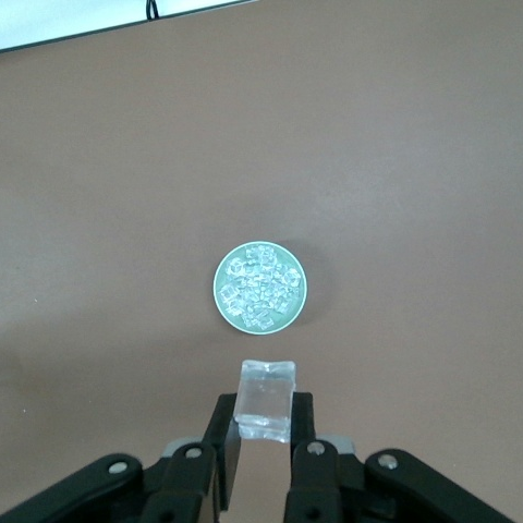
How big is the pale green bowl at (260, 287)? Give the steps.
Physical span: about 13.5 cm
Edges: (227, 320), (293, 255)
Span in the image = sqrt((293 - 227)^2 + (320 - 255)^2) = 93 px
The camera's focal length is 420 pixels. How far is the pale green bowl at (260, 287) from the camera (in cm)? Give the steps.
Distance = focal length * physical span / span in the image = 420 * 13.5 / 93 = 61.0 cm
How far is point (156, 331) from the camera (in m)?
0.664
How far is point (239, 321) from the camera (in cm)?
61.9
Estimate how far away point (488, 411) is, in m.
0.657
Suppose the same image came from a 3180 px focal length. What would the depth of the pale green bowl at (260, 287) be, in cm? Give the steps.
Distance = focal length * physical span / span in the image = 3180 * 13.5 / 93 = 461.6 cm
